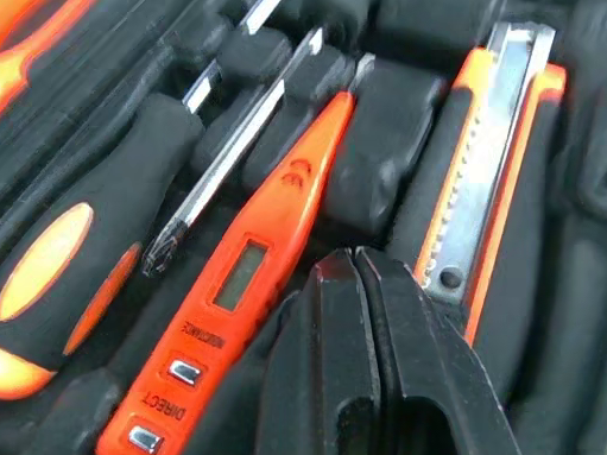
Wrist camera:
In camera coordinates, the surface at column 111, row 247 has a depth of 107 mm.
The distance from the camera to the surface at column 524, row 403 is 86 mm.
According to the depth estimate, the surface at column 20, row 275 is 100 mm from the camera.
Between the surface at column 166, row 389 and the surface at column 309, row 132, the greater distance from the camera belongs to the surface at column 309, row 132.
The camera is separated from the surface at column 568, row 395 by 83 mm.
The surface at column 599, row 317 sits 89 mm from the camera.
